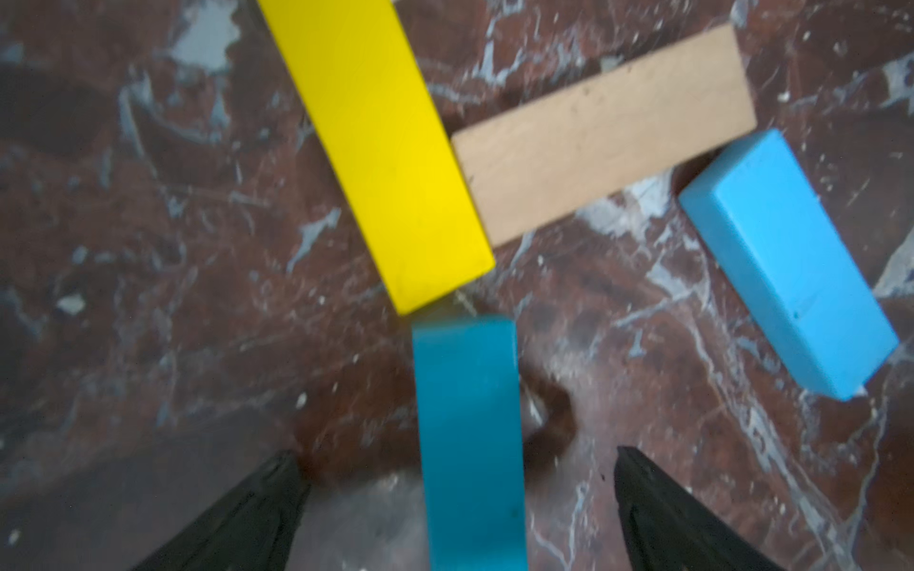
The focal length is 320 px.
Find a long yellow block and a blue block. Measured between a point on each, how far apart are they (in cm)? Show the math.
Long yellow block: pixel (341, 40), depth ≈ 7.9 cm
Blue block: pixel (468, 381), depth ≈ 9.0 cm
Difference in the image plane ≈ 8.8 cm
Depth difference = 9.0 - 7.9 = 1.1 cm
Total distance = sqrt(difference in the image plane^2 + depth difference^2) = sqrt(8.8^2 + 1.1^2) = 8.9 cm
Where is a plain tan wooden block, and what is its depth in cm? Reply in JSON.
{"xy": [579, 143], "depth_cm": 9.0}
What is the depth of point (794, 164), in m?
0.101
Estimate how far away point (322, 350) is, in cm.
9.8
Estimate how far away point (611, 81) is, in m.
0.090
